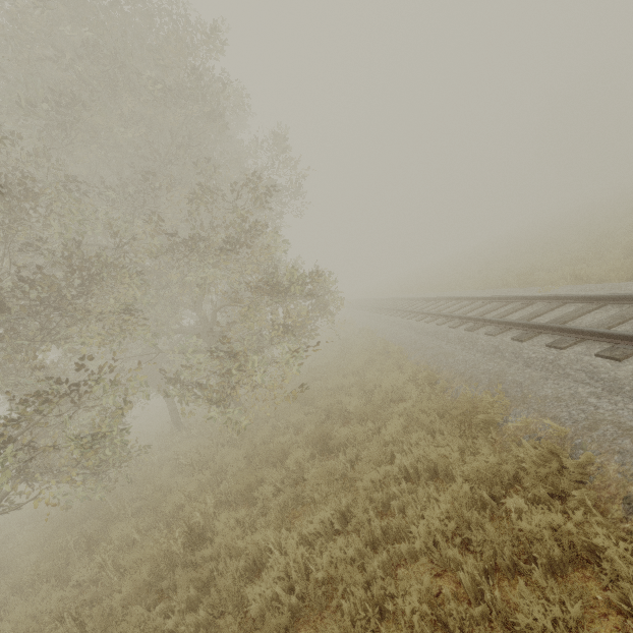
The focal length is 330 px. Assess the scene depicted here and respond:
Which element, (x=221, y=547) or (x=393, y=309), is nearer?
(x=221, y=547)

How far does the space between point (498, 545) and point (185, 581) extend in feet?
13.7

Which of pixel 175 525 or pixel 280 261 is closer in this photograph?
pixel 175 525

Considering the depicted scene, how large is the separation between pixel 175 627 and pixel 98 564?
2.68m

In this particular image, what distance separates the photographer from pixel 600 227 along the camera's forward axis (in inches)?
703

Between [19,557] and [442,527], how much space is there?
35.0 feet

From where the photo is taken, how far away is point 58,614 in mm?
5252

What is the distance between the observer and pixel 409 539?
415cm

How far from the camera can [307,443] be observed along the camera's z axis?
754 cm

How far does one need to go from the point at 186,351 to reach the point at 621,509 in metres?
11.3

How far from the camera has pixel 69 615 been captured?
178 inches

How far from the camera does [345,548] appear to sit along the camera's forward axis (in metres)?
3.98

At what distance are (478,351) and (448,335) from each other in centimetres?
208

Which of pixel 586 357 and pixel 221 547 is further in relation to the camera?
pixel 586 357

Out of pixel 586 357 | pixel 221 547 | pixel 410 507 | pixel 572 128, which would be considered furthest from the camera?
pixel 572 128

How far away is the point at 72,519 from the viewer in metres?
8.87

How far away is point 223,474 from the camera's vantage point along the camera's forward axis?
317 inches

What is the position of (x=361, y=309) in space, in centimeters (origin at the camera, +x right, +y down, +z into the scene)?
(370, -54, 2660)

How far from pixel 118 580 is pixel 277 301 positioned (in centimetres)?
625

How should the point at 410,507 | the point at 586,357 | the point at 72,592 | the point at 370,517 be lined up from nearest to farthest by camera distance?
the point at 410,507
the point at 370,517
the point at 586,357
the point at 72,592

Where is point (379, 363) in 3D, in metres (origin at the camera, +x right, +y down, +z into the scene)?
(2.14, 1.61, 11.11)

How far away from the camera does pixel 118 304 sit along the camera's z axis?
269 inches
